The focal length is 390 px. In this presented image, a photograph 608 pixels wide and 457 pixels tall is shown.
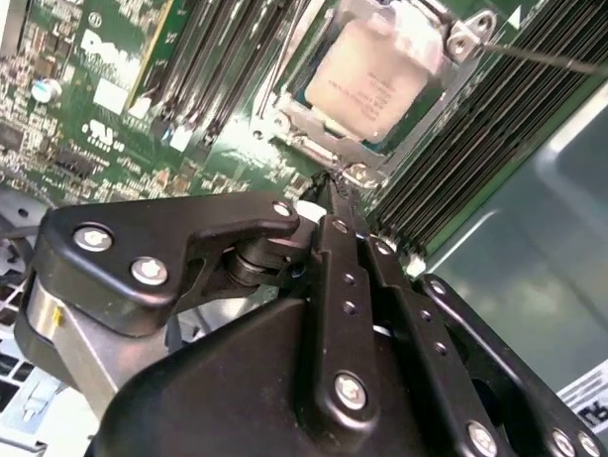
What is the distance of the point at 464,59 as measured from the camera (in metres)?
0.17

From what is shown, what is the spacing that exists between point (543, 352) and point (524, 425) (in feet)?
0.21

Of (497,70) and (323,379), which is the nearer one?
(323,379)

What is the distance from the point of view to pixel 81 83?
178mm

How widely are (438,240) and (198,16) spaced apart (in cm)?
16.2

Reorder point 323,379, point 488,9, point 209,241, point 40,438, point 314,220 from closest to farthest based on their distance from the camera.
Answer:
point 323,379, point 209,241, point 314,220, point 488,9, point 40,438

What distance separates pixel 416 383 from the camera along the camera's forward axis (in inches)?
3.16

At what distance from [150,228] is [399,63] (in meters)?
0.13

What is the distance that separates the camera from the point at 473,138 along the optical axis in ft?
0.62

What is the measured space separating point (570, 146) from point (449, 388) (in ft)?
0.52

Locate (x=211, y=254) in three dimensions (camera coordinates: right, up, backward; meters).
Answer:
(-0.024, -0.007, -0.100)

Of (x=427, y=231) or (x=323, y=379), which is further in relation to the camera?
(x=427, y=231)

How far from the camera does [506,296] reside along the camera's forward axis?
16.9 centimetres

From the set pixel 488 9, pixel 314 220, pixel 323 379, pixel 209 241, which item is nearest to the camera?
pixel 323 379

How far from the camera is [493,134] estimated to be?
187 millimetres

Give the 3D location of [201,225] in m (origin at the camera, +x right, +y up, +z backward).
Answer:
(-0.024, 0.001, -0.093)

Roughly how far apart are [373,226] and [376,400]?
0.15 metres

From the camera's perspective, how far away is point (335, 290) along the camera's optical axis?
0.09 m

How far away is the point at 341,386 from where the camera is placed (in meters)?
0.06

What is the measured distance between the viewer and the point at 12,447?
0.627 ft

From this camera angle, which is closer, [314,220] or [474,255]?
[314,220]

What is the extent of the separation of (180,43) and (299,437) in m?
0.16

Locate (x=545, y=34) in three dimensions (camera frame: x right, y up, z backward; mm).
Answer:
(103, 83, -164)
